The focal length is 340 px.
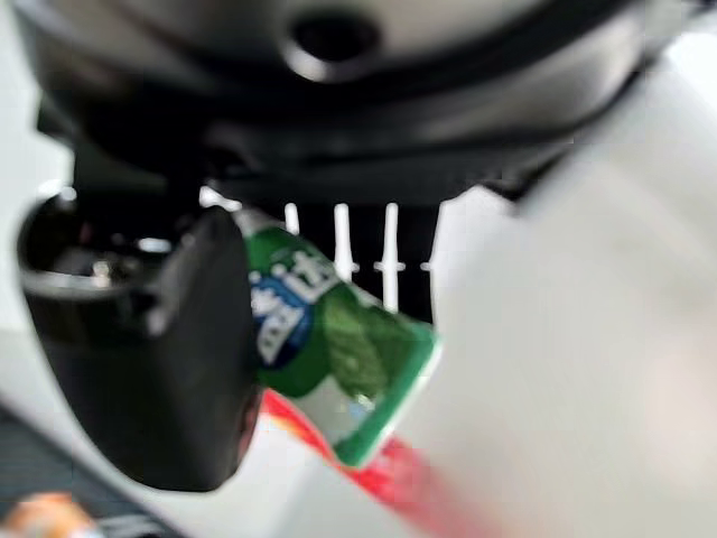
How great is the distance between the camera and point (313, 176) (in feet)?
0.205

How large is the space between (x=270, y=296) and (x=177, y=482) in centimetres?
4.4

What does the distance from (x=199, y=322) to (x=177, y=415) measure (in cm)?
1.8

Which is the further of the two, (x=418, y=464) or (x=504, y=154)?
(x=418, y=464)

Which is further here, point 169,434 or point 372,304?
point 372,304

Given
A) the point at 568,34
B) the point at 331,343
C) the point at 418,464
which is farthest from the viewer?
the point at 418,464

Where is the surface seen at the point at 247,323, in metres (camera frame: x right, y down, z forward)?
(-0.024, 0.009, 0.075)

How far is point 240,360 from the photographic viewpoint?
74 mm

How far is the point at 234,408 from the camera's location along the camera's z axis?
7.6cm

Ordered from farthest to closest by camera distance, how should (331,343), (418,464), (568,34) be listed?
1. (418,464)
2. (331,343)
3. (568,34)

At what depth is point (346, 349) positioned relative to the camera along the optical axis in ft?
0.279

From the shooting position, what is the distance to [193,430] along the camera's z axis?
0.215 ft

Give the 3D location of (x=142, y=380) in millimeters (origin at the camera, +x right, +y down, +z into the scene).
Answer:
(-36, 17, 57)

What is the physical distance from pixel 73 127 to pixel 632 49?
0.090 m

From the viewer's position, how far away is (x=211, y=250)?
0.061 meters

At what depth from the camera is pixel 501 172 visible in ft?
0.230

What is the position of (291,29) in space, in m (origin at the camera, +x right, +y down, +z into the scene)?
(-0.009, -0.035, 0.047)

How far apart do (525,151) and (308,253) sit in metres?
0.057

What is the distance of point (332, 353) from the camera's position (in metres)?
0.085

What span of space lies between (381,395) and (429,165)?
57 millimetres

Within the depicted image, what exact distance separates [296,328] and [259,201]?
3.2 centimetres

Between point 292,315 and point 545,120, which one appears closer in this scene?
point 545,120

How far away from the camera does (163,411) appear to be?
0.061 m
